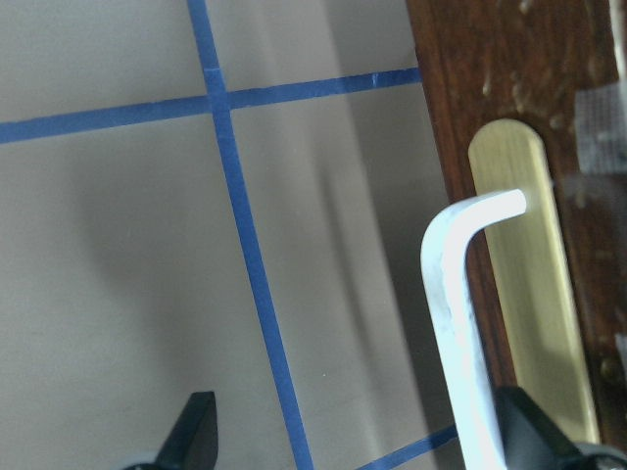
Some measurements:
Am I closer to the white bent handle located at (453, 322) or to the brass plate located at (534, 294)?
the white bent handle
